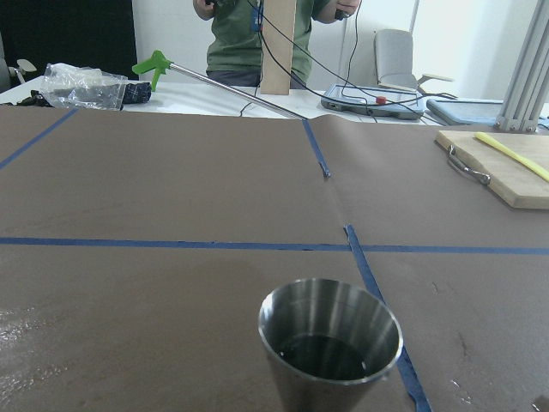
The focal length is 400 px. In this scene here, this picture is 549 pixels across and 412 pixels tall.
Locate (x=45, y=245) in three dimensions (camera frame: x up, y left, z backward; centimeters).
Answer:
(-3.3, 20.0, -34.9)

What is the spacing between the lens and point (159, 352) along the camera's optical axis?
25.8 cm

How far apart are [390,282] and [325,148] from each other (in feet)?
1.028

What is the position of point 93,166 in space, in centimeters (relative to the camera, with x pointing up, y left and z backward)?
(5.2, 22.5, -49.7)

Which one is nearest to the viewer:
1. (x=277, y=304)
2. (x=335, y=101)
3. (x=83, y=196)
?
(x=277, y=304)

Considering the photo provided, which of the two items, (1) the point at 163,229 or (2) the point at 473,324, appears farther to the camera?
(1) the point at 163,229

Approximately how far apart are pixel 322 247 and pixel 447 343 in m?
0.135

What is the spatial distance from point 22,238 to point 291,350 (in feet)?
1.020

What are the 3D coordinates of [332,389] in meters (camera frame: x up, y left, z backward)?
(-0.052, -0.016, -0.114)

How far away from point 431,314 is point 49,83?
0.933 metres

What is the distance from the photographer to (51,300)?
292 millimetres

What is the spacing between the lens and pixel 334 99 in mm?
1170

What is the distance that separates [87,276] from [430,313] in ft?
0.886

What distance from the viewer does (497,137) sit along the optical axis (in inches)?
25.60

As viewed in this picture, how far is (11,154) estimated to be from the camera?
1.676 ft

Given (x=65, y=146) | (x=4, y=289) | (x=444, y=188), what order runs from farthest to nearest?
(x=65, y=146) → (x=444, y=188) → (x=4, y=289)

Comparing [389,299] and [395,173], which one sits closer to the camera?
[389,299]

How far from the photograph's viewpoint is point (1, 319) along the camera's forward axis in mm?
273

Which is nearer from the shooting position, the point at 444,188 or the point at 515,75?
the point at 444,188

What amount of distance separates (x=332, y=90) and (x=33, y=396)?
118.0cm

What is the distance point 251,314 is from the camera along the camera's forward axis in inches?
11.55

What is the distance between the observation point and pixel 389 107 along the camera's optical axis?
1128 mm

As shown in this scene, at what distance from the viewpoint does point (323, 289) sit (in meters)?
0.152
